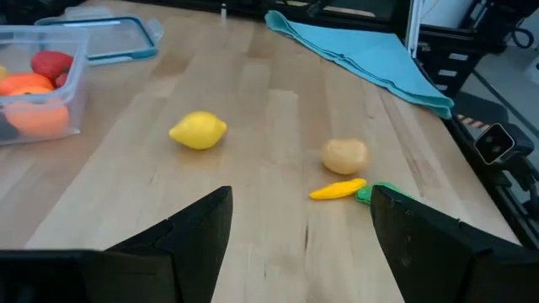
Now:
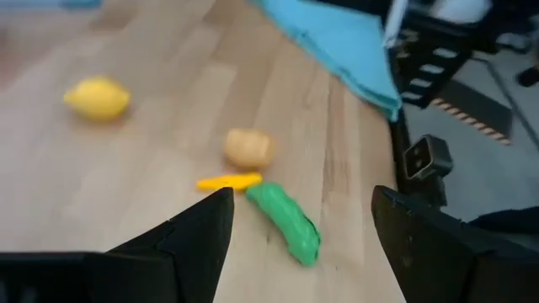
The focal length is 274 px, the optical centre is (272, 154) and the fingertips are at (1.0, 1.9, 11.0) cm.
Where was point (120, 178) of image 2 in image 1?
[241, 197]
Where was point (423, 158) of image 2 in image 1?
[500, 143]
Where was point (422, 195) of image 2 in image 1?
[503, 178]
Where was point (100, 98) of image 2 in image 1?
[204, 128]
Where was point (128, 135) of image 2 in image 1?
[230, 159]
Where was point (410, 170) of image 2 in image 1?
[488, 157]
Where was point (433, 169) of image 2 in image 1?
[515, 151]
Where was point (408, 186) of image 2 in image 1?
[487, 172]
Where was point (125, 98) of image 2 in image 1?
[224, 126]
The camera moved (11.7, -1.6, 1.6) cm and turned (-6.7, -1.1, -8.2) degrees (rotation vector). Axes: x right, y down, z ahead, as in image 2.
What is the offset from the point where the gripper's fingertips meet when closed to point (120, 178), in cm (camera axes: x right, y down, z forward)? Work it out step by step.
In image 1: (241, 197)
Lens distortion: small
Corrected for the turn = (241, 197) rotated by (6.7, 1.1, 8.2) degrees = (243, 160)
Parallax in x = 243 − 120 = 123 px
Pixels from centre = 243 − 272 = -29 px
Depth = (focal length × move right − pixels from centre × move ahead) ÷ parallax = (274 × 11.7 − (-29) × 1.6) ÷ 123 = (3205.8 − (-46.4)) ÷ 123 = 3252.2 ÷ 123 = 26.4 cm
Right of the camera = (x − centre x) × depth ÷ focal length = (120 − 272) × 26.4 ÷ 274 = -14.6 cm
Down from the camera = (y − centre y) × depth ÷ focal length = (178 − 154) × 26.4 ÷ 274 = 2.3 cm
Offset = (right, down, depth) − fingertips = (-14.6, 2.3, 26.4) − (1.0, 1.9, 11.0) = (-15.6, 0.4, 15.4) cm
Between the fingers? no
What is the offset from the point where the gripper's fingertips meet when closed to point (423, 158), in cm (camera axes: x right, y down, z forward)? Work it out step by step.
In image 1: (500, 143)
Lens distortion: small
Corrected for the turn = (500, 143) rotated by (6.7, 1.1, 8.2) degrees = (512, 144)
Parallax in x = 512 − 423 = 89 px
Pixels from centre = 512 − 272 = 240 px
Depth = (focal length × move right − pixels from centre × move ahead) ÷ parallax = (274 × 11.7 − 240 × 1.6) ÷ 89 = (3205.8 − 384) ÷ 89 = 2821.8 ÷ 89 = 31.7 cm
Right of the camera ≈ 17.6 cm
Down from the camera ≈ 0.5 cm
Offset = (right, down, depth) − fingertips = (17.6, 0.5, 31.7) − (1.0, 1.9, 11.0) = (16.6, -1.4, 20.7) cm
Between the fingers? no
